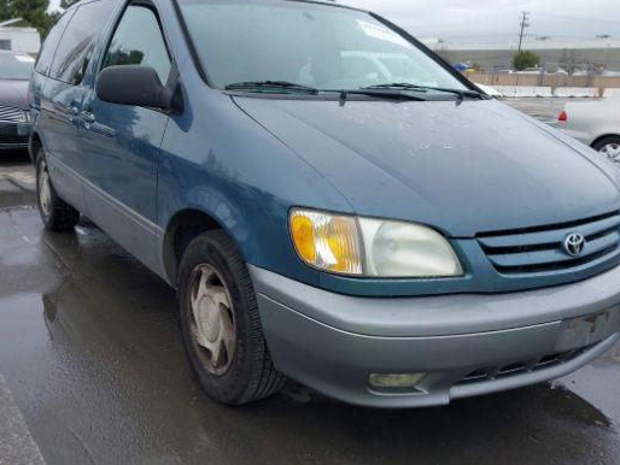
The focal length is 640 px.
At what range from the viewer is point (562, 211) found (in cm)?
235

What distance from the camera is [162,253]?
9.75ft

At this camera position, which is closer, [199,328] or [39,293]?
[199,328]

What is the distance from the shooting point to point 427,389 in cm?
217

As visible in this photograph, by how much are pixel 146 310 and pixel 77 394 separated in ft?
3.07

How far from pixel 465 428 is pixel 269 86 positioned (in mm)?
1696

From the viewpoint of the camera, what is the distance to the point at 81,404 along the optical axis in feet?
8.98

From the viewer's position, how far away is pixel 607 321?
7.81ft

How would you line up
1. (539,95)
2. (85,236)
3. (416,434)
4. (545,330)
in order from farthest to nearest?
(539,95) > (85,236) > (416,434) > (545,330)

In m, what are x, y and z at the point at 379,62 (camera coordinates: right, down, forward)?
(0.38, -0.94, 3.51)

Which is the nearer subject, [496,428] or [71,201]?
[496,428]

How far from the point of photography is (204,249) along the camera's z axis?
8.43 feet

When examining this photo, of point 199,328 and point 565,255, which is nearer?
point 565,255

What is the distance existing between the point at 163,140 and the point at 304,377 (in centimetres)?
127

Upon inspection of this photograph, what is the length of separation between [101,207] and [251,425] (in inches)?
67.4

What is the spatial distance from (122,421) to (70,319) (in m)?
1.13

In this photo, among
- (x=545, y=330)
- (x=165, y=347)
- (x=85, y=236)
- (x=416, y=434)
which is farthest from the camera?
(x=85, y=236)

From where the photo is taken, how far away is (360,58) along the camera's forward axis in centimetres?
345

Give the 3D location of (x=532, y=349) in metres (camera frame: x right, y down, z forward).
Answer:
(0.75, 0.39, 2.16)

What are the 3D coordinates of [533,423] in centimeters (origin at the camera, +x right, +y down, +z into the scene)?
(93, 79, 269)

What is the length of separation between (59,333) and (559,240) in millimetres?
2530

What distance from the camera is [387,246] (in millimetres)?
2119

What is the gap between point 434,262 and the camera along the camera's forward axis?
2.14m
